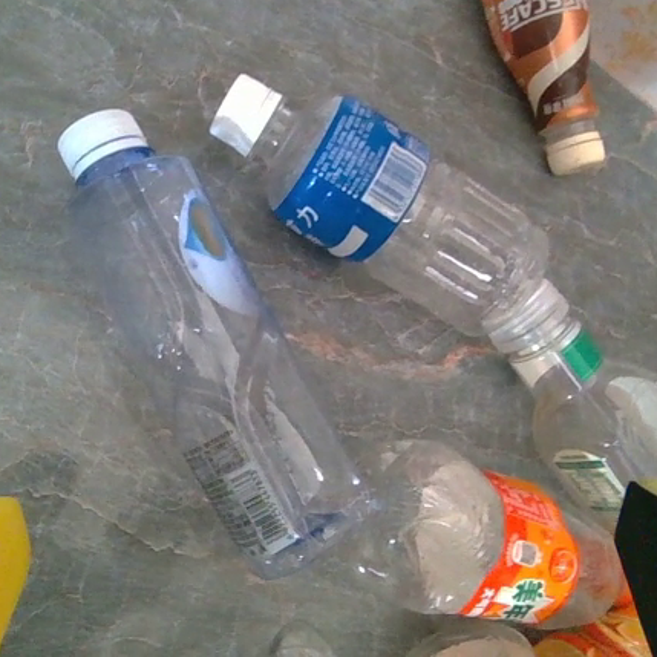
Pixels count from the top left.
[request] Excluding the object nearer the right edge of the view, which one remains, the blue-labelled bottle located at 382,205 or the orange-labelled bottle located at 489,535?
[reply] the blue-labelled bottle
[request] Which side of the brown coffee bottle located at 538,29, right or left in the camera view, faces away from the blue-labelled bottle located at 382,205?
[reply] right
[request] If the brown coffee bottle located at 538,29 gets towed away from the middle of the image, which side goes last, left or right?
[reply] left
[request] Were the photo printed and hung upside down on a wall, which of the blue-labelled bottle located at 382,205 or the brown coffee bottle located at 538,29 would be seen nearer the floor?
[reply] the brown coffee bottle
